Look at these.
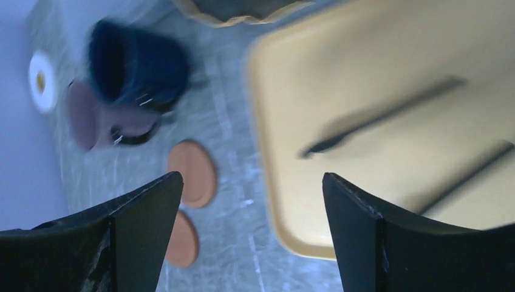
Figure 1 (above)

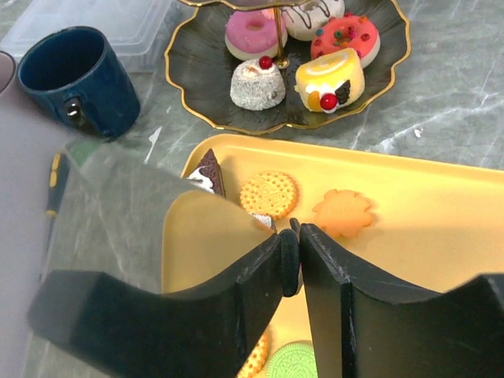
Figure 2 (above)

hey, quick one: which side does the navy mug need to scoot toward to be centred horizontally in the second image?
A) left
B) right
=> B
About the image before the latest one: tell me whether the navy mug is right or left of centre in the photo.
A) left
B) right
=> A
